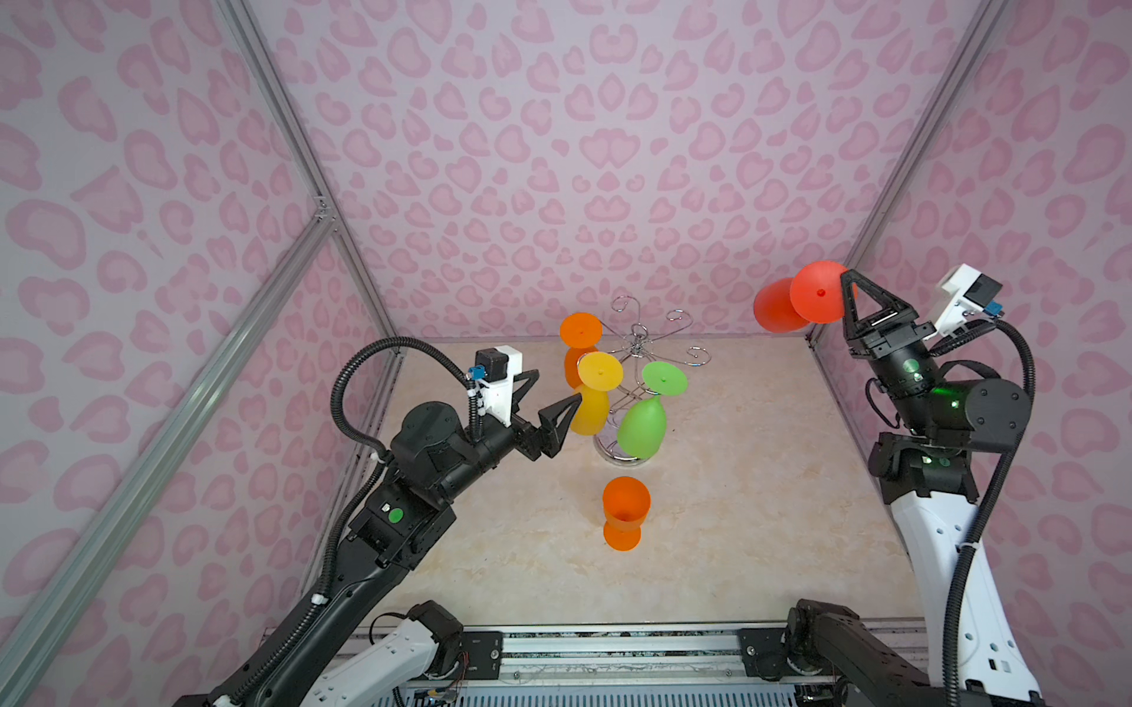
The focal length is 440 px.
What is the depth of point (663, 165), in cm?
91.1
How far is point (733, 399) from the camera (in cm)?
110.3
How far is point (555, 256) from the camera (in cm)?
107.0
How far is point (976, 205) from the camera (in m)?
0.765
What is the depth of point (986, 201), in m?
0.746
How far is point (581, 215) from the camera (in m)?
0.993
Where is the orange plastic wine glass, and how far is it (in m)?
(626, 500), 0.768 m
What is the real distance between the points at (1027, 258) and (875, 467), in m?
0.480
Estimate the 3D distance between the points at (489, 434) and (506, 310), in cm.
71.5
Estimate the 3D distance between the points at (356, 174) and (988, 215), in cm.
117.3
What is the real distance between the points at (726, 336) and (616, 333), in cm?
57.6
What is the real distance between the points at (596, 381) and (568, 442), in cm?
34.7
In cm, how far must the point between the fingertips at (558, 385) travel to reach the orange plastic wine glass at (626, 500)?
28.0
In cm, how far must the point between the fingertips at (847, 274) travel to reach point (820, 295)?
3.8
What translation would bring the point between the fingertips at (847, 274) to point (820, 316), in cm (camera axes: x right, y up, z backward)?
-2.8, -4.9, -0.8
